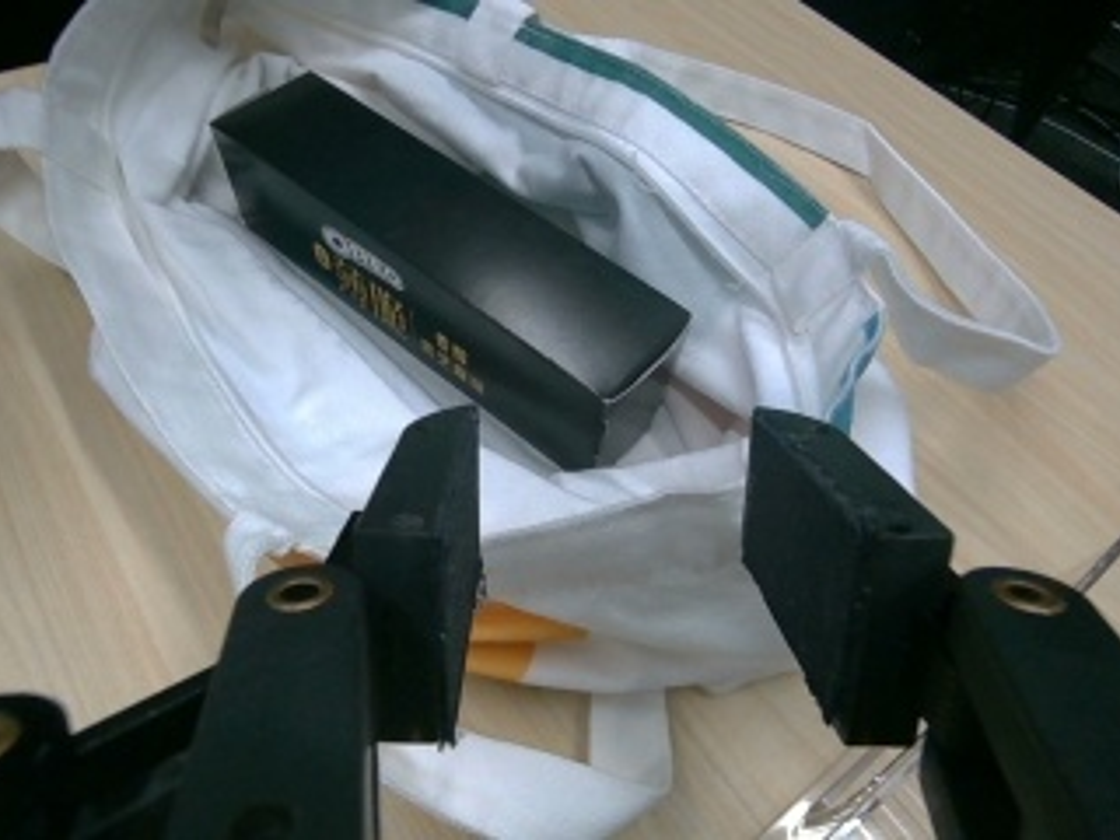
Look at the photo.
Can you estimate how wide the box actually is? Around 6.8 centimeters.
